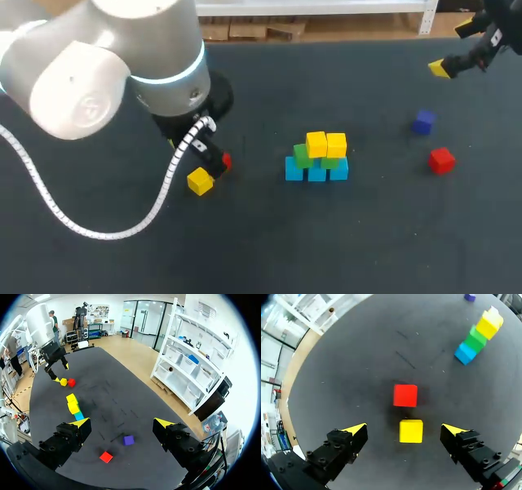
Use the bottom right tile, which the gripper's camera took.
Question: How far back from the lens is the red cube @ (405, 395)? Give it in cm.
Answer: Maybe 13.9 cm.

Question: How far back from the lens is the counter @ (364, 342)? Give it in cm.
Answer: Maybe 19.9 cm.

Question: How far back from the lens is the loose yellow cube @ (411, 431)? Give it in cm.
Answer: Maybe 13.0 cm.

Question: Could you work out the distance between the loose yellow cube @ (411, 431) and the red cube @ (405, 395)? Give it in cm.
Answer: Just about 5.0 cm.

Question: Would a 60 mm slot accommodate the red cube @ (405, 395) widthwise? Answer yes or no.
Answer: Yes

